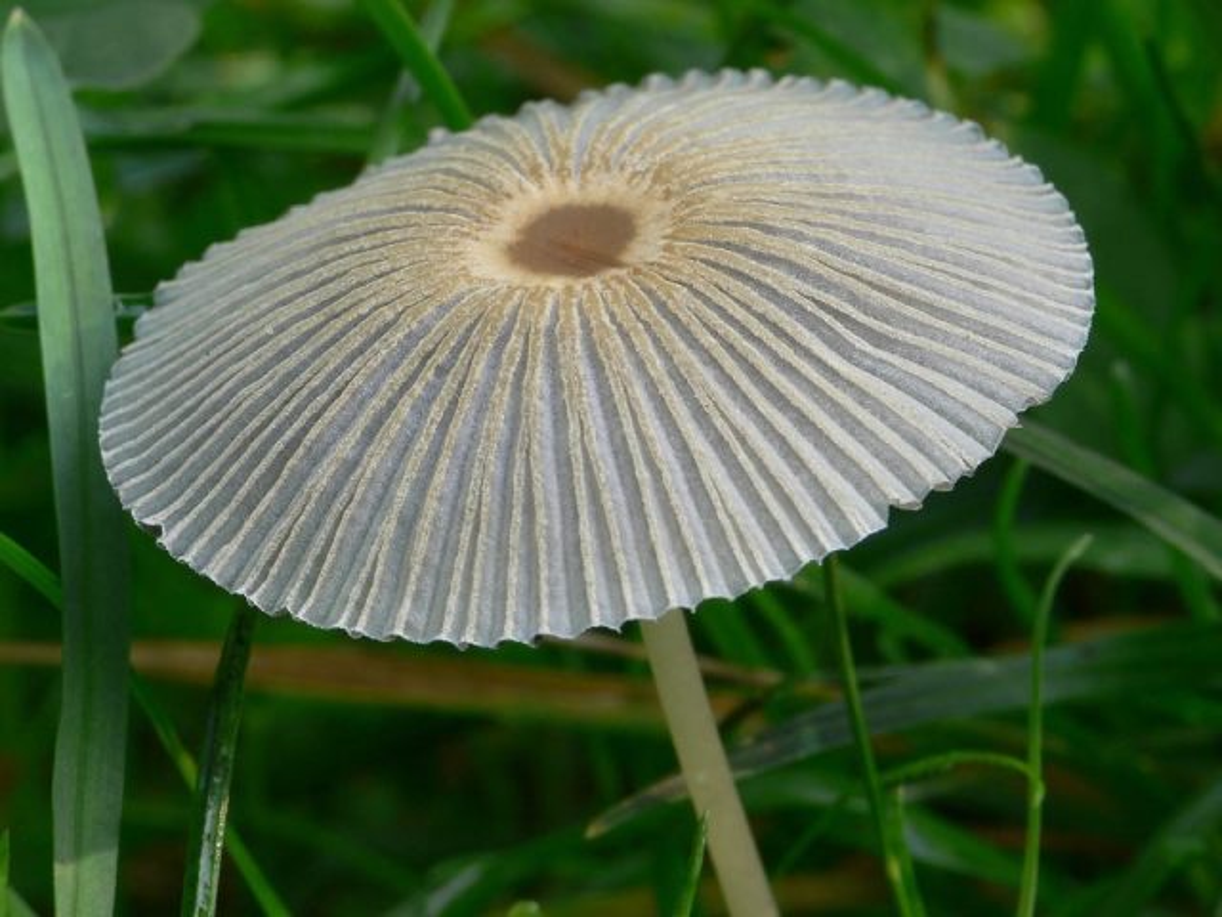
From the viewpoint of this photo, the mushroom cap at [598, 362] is 6 cm away.
